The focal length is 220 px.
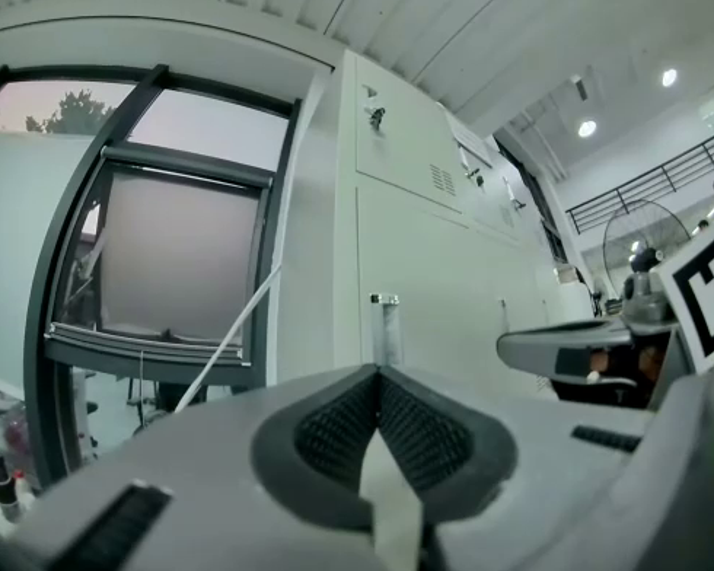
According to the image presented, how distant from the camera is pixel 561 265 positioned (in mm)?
1772

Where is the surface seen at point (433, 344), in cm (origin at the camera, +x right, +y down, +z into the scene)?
(10.0, 8.1, 28.1)

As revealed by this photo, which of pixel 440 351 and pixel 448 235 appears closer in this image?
pixel 440 351

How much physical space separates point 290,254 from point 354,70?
0.449m

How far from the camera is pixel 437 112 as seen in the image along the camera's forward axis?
1.622ft

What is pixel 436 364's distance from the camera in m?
0.275

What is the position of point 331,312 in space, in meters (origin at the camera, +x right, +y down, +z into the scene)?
(-0.027, 0.028, 0.231)

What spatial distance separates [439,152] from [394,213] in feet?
0.880

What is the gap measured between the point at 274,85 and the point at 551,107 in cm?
524.8

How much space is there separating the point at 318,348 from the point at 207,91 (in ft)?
5.330

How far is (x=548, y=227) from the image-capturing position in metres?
3.306

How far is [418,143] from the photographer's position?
1.288ft

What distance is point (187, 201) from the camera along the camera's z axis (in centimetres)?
81.8

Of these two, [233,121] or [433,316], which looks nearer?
[433,316]

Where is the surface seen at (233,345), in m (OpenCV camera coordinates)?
(-0.472, 0.239, 0.802)

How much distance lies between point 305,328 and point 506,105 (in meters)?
1.906

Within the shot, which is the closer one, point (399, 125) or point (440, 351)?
point (440, 351)

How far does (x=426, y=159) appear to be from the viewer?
1.271 ft

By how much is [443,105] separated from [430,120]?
1.468 meters

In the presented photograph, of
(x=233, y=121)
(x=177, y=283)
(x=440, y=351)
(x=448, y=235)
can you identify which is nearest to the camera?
(x=440, y=351)

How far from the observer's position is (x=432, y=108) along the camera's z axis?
0.484 m

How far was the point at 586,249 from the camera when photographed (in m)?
3.707

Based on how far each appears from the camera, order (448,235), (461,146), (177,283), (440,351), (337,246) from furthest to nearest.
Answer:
1. (177,283)
2. (461,146)
3. (448,235)
4. (440,351)
5. (337,246)
